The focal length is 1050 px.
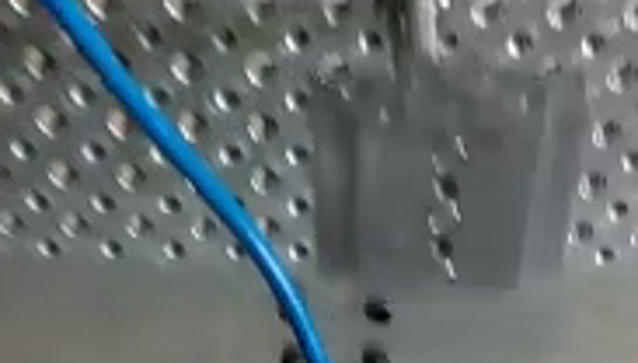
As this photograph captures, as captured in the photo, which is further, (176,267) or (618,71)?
(176,267)

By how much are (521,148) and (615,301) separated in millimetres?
78

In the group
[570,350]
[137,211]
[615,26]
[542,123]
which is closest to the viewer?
[615,26]

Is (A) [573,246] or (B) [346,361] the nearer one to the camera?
(A) [573,246]

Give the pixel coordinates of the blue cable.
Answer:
(127, 89)

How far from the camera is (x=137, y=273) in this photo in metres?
0.35

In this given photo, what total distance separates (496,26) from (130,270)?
0.474ft

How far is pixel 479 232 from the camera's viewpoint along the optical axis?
1.104 ft

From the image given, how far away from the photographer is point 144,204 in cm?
33.0

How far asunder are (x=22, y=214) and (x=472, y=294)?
150 millimetres

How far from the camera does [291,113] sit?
1.010ft

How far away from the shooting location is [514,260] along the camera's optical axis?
34.4 centimetres

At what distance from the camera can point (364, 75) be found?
299mm

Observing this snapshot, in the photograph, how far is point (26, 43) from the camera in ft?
0.96

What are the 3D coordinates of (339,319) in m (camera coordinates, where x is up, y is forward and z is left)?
(-0.048, 0.364, -0.007)

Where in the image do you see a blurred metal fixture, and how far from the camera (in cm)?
[447,186], 32.5 cm

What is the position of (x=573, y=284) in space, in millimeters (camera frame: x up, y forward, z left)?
(-35, 352, -86)

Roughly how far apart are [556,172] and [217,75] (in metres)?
0.11

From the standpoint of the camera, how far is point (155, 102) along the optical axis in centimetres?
30.6
